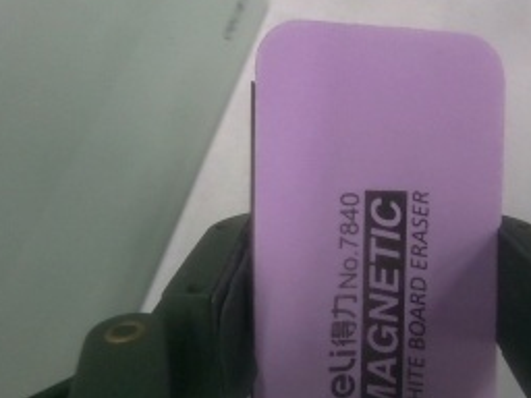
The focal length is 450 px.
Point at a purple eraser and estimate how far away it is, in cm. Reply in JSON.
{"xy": [378, 152], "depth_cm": 7.8}
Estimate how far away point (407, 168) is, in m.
0.079
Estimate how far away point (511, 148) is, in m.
0.174
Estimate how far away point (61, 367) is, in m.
0.120
